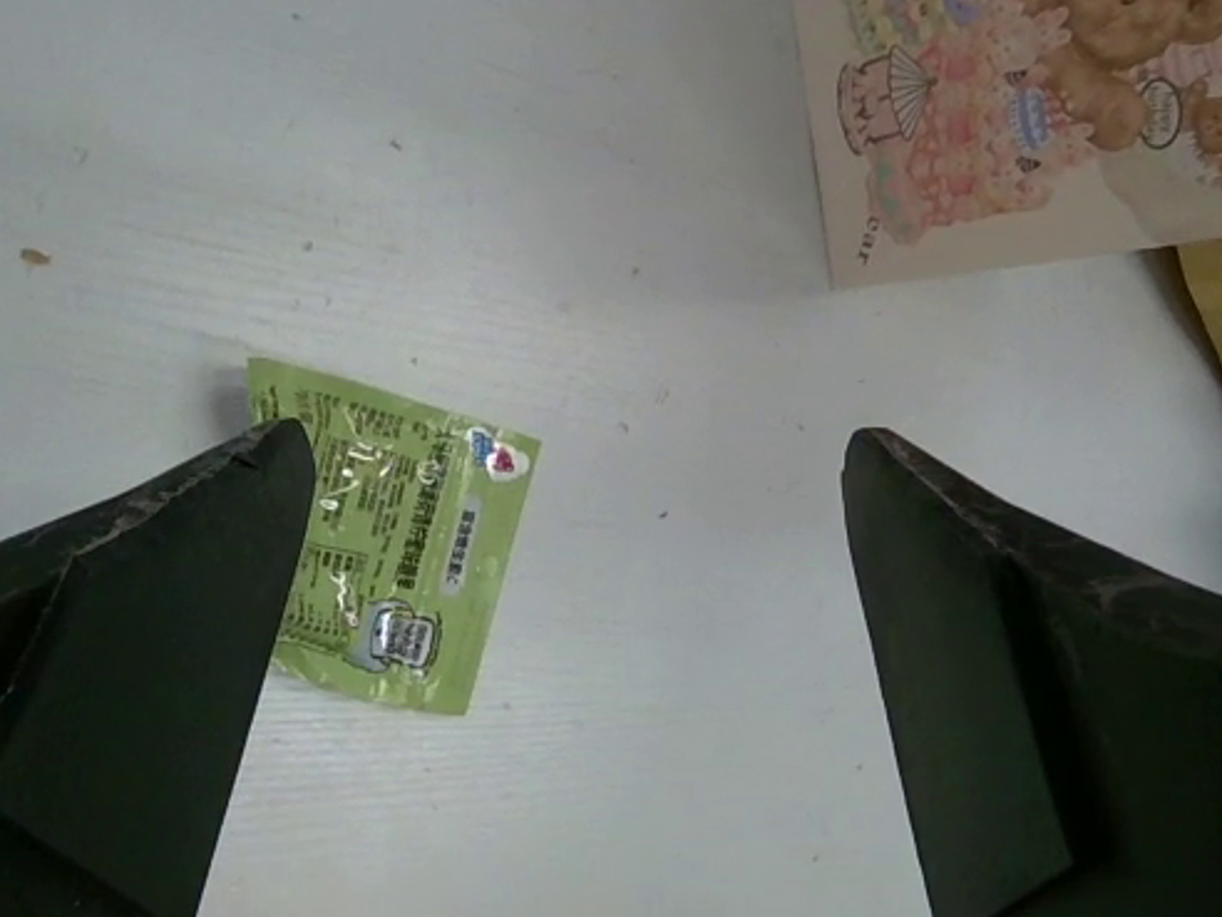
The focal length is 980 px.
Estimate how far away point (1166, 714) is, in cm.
6.3
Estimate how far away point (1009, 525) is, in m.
0.101
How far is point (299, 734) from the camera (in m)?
0.275
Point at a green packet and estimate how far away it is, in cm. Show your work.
Position in the image: (418, 483)
Edges: (317, 683), (397, 396)
Span in the image = sqrt((397 - 317)**2 + (683 - 396)**2) = 298 px
Physical span ~ 8.4 cm
Depth = focal length * physical span / span in the image = 980 * 8.4 / 298 = 27.6 cm
